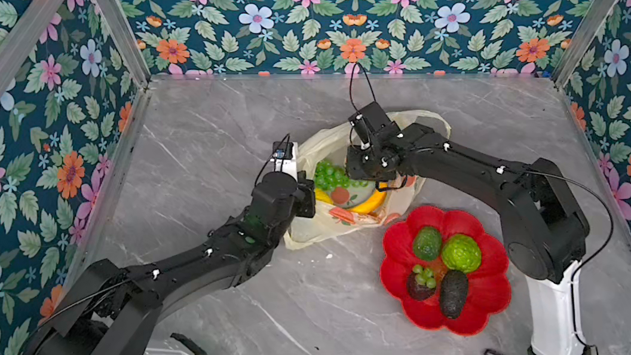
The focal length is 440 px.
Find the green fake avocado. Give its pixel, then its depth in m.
(426, 241), 0.875 m
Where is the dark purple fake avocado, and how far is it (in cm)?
(453, 284), 82.8 cm
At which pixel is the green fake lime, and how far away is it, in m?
(461, 251), 0.847 m
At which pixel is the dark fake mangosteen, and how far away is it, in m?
(421, 282), 0.820 m
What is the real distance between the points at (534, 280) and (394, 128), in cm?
32.3
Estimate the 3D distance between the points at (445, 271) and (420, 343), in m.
0.144
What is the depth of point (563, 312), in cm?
58.8
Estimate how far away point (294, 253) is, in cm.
92.1
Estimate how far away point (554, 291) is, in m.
0.562
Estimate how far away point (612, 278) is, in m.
0.886
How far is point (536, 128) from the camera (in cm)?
113.2
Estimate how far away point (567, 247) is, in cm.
53.9
